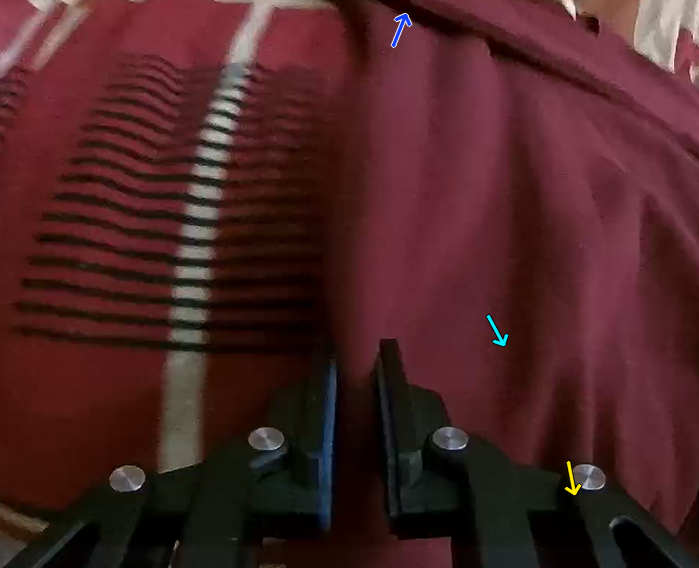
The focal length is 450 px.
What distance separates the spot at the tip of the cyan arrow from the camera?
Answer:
That's 0.154 m.
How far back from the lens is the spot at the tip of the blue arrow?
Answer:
It's roughly 0.242 m from the lens.
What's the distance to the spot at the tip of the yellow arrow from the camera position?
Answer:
That's 0.066 m.
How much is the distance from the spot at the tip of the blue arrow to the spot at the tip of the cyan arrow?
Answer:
Around 0.208 m.
